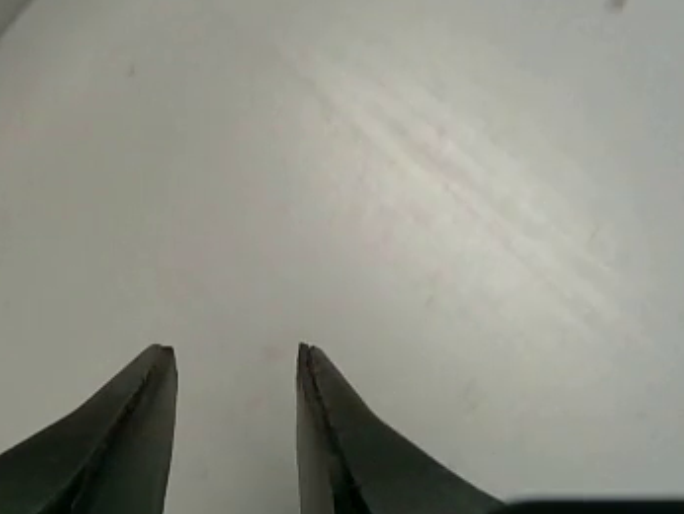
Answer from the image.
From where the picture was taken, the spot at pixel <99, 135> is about 12.2 inches away.
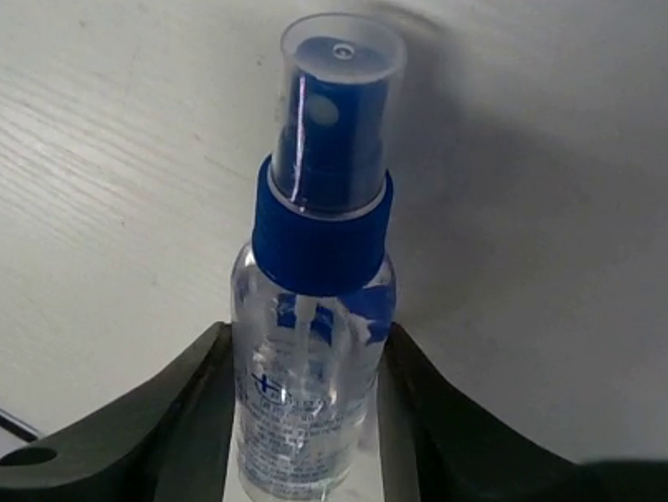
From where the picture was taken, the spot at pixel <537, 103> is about 3.9 inches away.
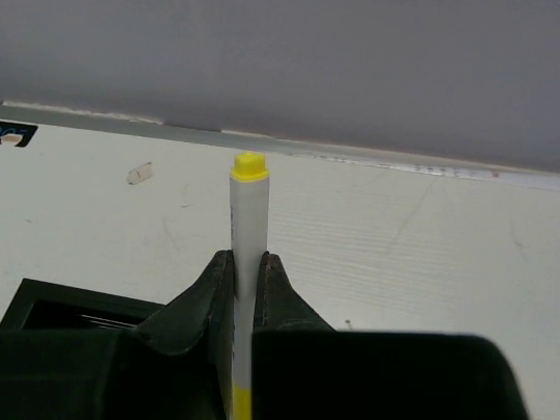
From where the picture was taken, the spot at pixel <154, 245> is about 15.5 inches away.
